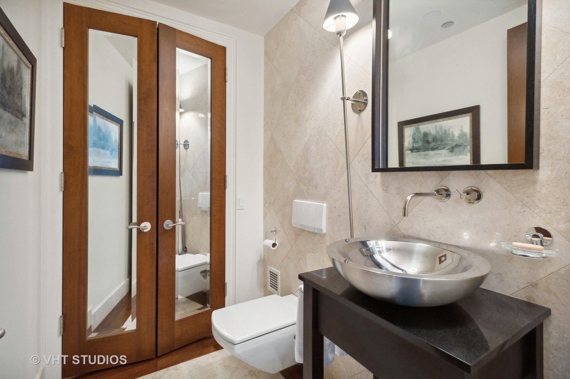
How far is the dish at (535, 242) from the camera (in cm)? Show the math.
Edges: (502, 247), (552, 239)
Actual size ≈ 14.2 cm
Size in pixels = sqrt((552 - 502)^2 + (247 - 239)^2) = 51 px
Focal length ≈ 270 px
Distance from the camera = focal length * actual size / size in pixels = 270 * 14.2 / 51 = 75.2 cm
